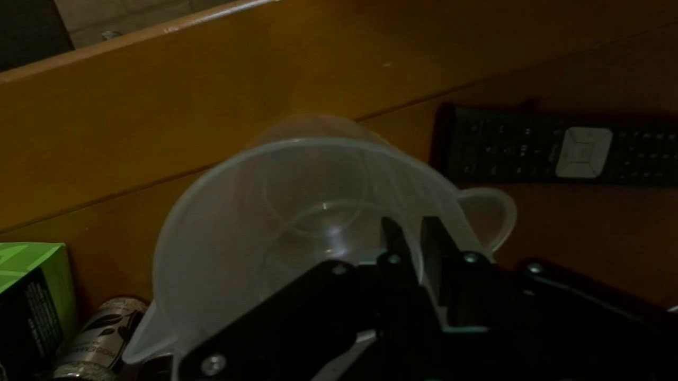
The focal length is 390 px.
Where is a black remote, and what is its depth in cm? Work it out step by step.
Pixel: (495, 146)
Edges: (553, 182), (558, 115)
Apparent span = √((558 - 553)² + (182 - 115)²) = 67 px
Physical span ≈ 4.3 cm
Distance = focal length × physical span / apparent span = 390 × 4.3 / 67 = 25.0 cm
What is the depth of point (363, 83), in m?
0.24
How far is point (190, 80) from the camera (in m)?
0.23
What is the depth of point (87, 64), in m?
0.22
